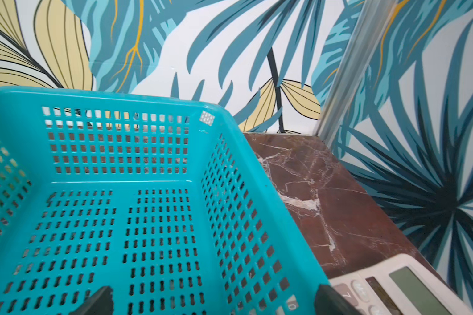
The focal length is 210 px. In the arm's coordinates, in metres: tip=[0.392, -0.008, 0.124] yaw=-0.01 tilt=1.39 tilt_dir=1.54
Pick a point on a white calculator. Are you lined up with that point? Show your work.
White calculator: at (422, 303)
Going straight down, the gripper lands: below the image
Gap right in the image ≈ 0.189 m
Gap up in the image ≈ 0.039 m
Image right, in the arm's axes = (cos(yaw), sin(yaw)) = (cos(-0.01), sin(-0.01)) = (1.000, -0.010)
Image up, in the arm's axes = (-sin(yaw), cos(yaw)) = (0.010, 1.000)
Move = gap right · image right + gap up · image up = 0.189 · (1.000, -0.010) + 0.039 · (0.010, 1.000) = (0.189, 0.037) m
Goal = tip + move = (0.392, -0.008) + (0.189, 0.037) = (0.581, 0.029) m
Distance to move = √(0.189² + 0.037²) = 0.193 m
Lined up (within 0.02 m)? 0.193 ≥ 0.02, so no
